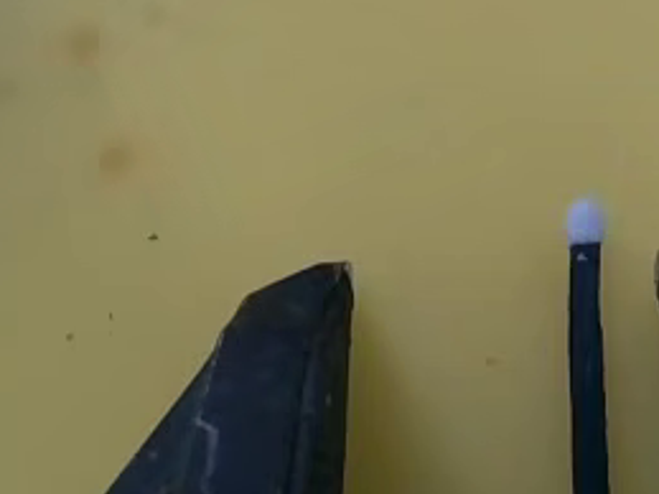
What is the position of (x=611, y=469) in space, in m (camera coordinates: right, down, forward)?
(0.027, 0.021, 0.095)

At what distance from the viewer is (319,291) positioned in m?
0.094

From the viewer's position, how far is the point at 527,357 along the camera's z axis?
3.96 inches

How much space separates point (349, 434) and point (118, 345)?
2.6cm

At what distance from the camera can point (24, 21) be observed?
13.2 centimetres

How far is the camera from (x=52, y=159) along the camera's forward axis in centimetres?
12.0

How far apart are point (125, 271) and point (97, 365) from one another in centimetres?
1.1

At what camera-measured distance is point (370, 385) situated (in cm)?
10.2

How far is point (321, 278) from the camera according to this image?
0.100m

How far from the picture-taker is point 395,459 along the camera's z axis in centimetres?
9.8

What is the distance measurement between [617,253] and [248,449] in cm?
5.2

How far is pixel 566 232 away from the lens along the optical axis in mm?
107

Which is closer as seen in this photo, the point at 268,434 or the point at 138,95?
the point at 268,434

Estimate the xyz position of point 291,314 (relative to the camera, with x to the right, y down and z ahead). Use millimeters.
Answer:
(-3, 6, 89)

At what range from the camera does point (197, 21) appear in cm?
12.9

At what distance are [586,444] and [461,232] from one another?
2.6 cm

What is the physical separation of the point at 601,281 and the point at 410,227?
0.070ft

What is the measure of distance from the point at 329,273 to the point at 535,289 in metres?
0.022

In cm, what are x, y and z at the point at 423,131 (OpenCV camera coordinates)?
(1.1, -1.4, 11.6)

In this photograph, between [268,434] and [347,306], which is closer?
[268,434]
